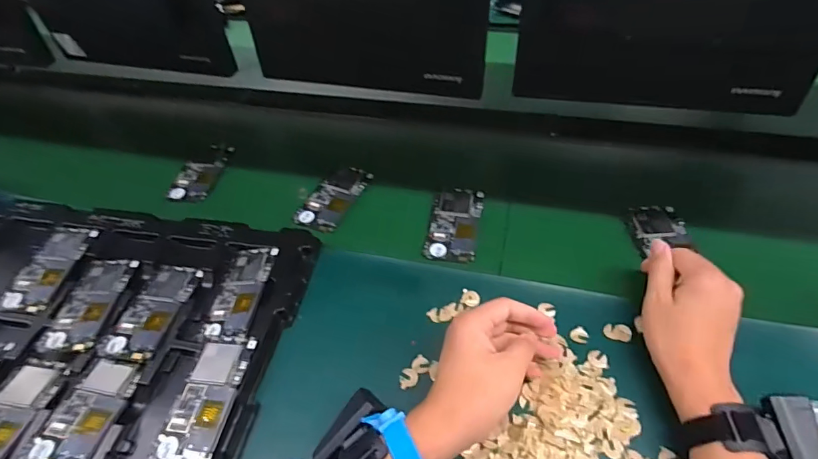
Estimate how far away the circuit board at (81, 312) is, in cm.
52.5
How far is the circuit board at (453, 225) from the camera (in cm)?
59.1
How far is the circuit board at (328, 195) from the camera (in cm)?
64.0
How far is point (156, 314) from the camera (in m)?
0.51
